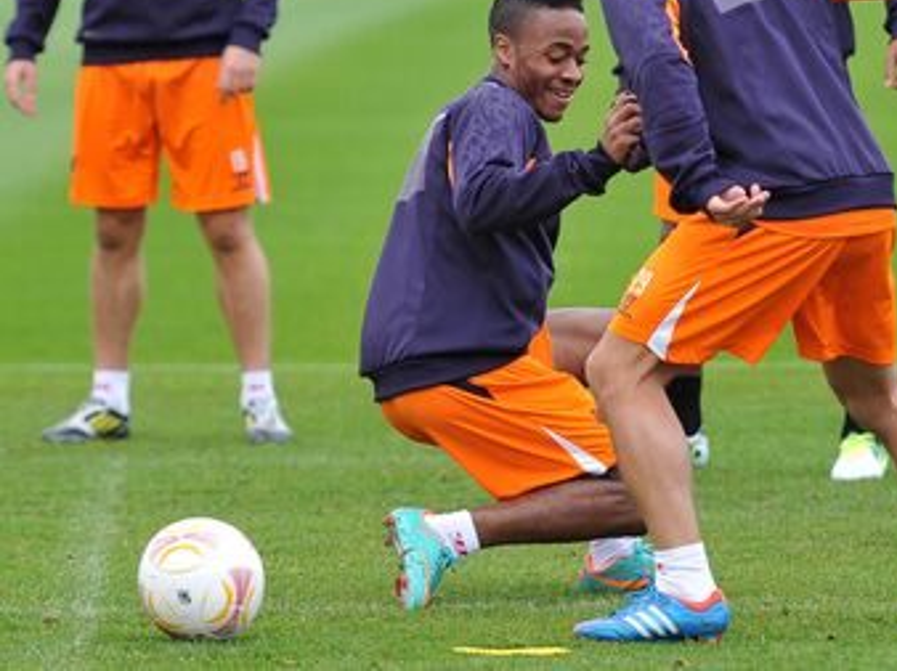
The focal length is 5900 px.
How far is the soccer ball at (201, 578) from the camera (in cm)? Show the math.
Edges: (136, 578), (265, 578)
Actual size ≈ 29.1 cm
Size in pixels = 265 - 136 = 129 px
Distance from the camera = focal length · actual size / size in pixels = 5900 · 29.1 / 129 = 1330.9 cm
